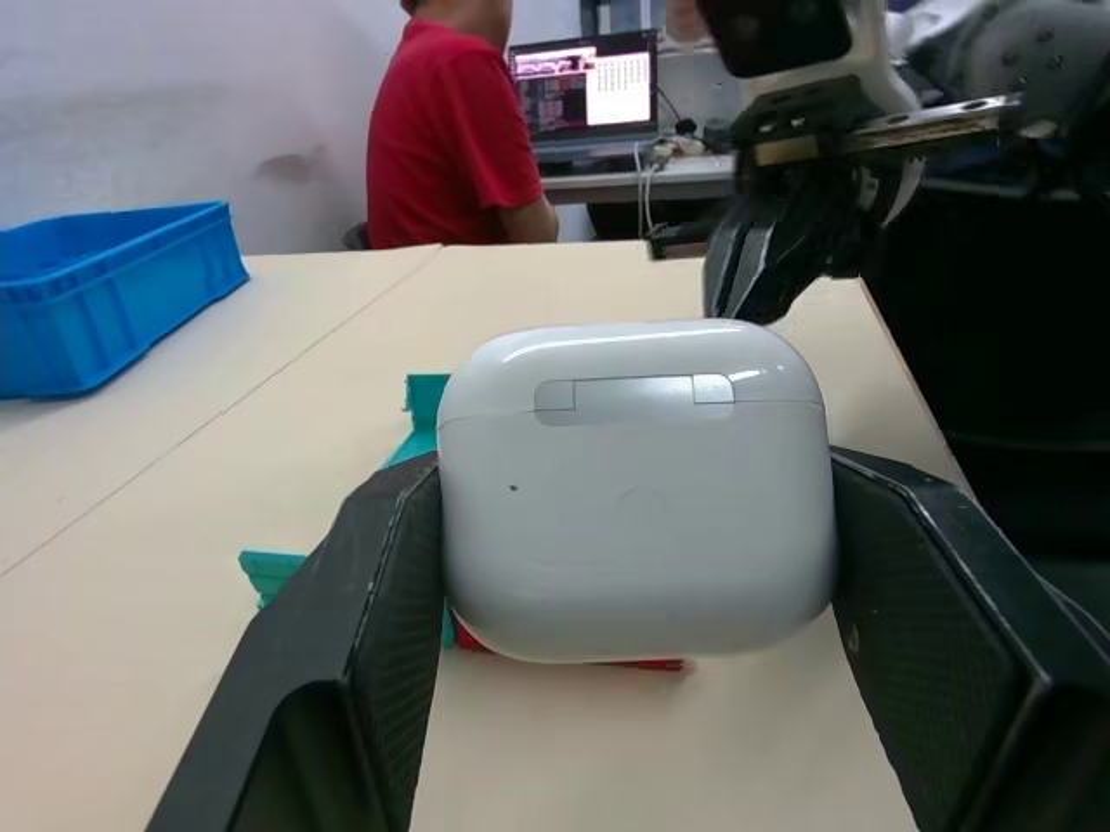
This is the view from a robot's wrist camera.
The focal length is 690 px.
- For the white case at <637, 472>, is its width over 20 mm?
= yep
